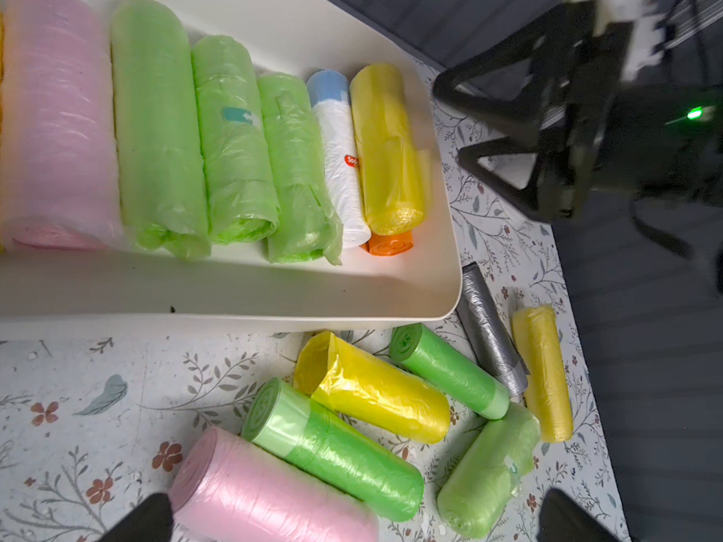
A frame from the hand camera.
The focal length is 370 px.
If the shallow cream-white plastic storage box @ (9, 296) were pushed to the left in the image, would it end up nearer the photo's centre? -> No.
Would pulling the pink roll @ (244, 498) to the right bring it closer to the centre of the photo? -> Yes.
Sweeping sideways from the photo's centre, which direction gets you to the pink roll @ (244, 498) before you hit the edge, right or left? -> Left.
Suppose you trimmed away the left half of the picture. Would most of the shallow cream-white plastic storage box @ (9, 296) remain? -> No.
